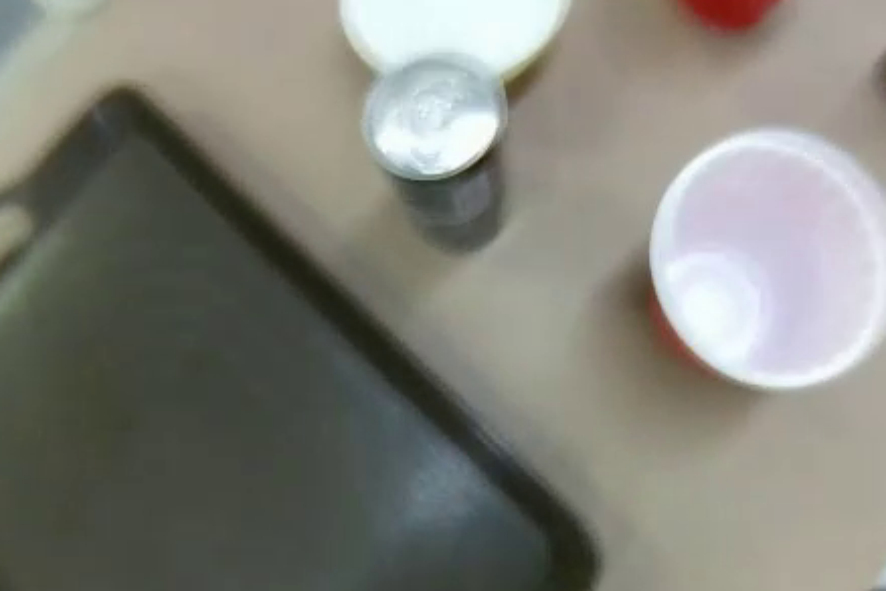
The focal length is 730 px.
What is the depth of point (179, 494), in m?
0.367
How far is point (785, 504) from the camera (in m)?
0.356
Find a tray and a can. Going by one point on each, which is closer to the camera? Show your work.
Tray: at (181, 468), depth: about 36.8 cm
Can: at (433, 114), depth: about 26.0 cm
Compare the depths: 26.0 < 36.8
Closer: can
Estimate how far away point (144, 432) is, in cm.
37.0
